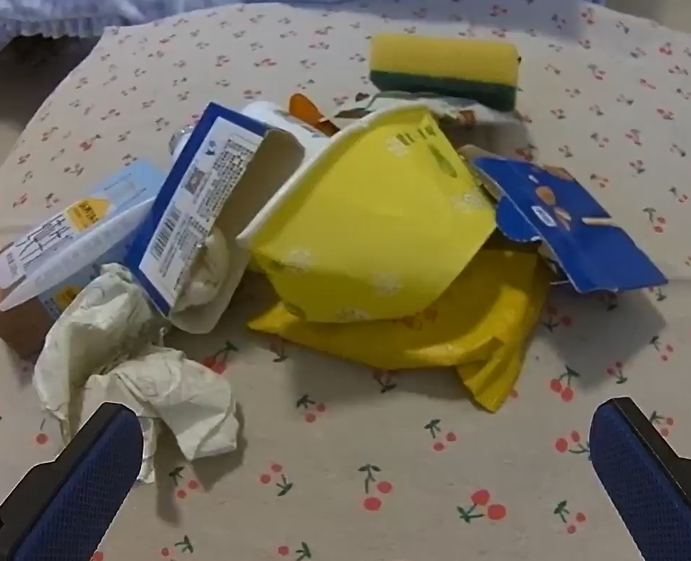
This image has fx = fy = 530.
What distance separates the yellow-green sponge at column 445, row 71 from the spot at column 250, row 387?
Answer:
The 3D distance between the yellow-green sponge at column 445, row 71 and the spot at column 250, row 387 comes to 19.8 centimetres.
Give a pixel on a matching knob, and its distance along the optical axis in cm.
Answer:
No matching knob in view, so I can't say.
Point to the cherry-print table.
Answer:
column 442, row 550
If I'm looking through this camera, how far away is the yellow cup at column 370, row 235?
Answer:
The yellow cup at column 370, row 235 lies at roughly 19.1 centimetres from the camera.
